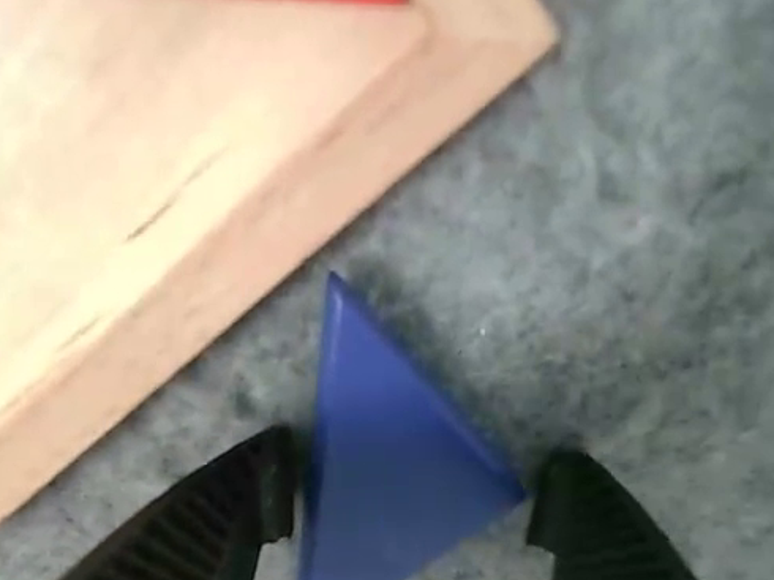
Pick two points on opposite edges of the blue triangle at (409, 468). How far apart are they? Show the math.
True span ≈ 3.2 cm
Edge pixels: (310, 459), (517, 479)
Span in pixels = sqrt((517 - 310)^2 + (479 - 459)^2) = 208 px
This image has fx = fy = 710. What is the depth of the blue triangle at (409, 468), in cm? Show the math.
Distance from the camera = focal length * true span / span in pixels = 710 * 3.2 / 208 = 10.9 cm
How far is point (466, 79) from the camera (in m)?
0.084
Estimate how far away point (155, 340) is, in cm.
9.9
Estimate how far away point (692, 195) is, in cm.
9.9
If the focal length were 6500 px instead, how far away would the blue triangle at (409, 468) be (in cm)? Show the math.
Distance from the camera = focal length * true span / span in pixels = 6500 * 3.2 / 208 = 100.0 cm
